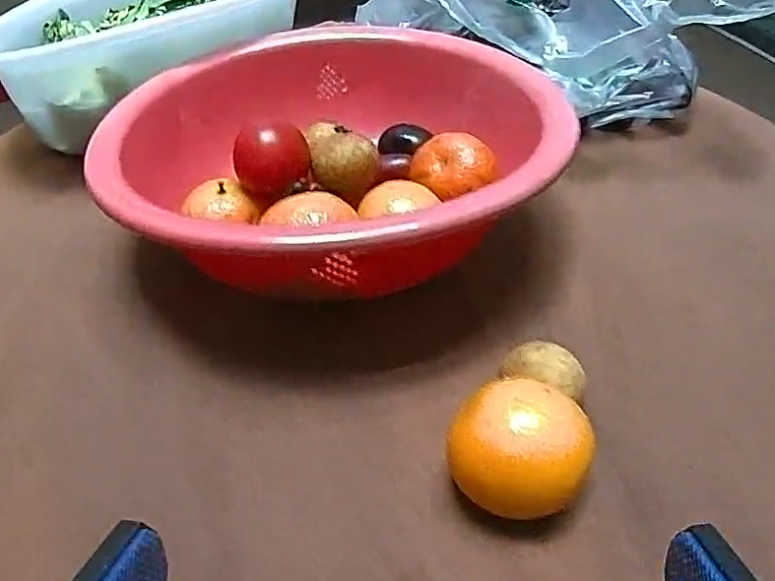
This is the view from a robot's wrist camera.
**Question:** Compare the depth of the orange and the red basket; which is closer to the camera?
**Answer:** the orange

**Question:** Identify whichever of the white tub and the round brown table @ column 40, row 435 lies farther from the camera.
**Answer:** the white tub

**Question:** How far from the round brown table is the white tub @ column 40, row 51 (cm)?
**Answer:** 18.8cm

**Question:** what is distance of the red tomato to the camera
Answer in cm.
**Answer:** 21.8cm

**Question:** I'd like to know the width of the orange. Answer in cm.
**Answer:** 3.8cm

